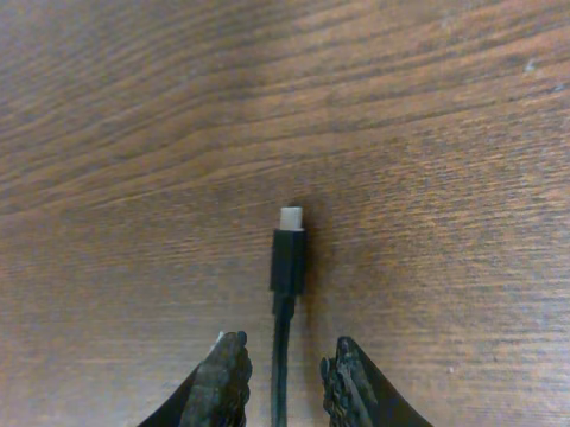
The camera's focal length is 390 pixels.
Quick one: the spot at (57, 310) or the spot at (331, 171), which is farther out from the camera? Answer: the spot at (57, 310)
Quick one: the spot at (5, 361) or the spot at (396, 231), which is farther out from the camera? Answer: the spot at (5, 361)
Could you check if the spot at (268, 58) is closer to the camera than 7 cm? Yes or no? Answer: no
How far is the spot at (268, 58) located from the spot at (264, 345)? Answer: 9.3 cm
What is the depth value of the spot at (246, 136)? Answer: 12.7 cm
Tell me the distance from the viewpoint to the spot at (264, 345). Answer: 12.7 cm
